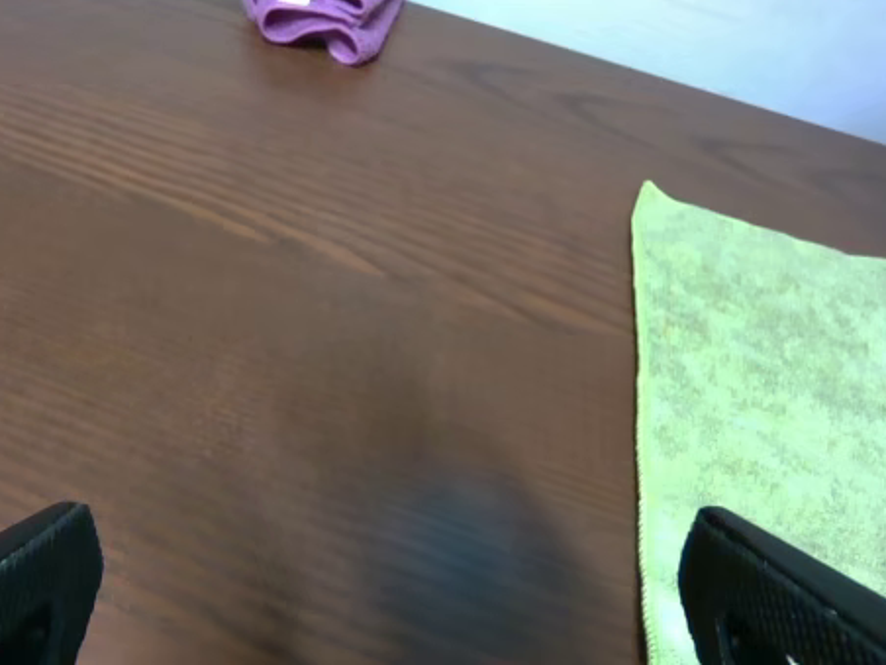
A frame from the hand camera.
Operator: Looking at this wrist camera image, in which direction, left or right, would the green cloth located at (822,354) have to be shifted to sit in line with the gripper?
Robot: left
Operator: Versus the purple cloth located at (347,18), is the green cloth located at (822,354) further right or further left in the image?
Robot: right
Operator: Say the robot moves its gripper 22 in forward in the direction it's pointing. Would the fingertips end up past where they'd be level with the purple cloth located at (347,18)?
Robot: yes
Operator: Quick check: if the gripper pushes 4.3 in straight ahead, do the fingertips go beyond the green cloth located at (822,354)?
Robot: no
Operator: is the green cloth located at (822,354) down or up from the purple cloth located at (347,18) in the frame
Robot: down
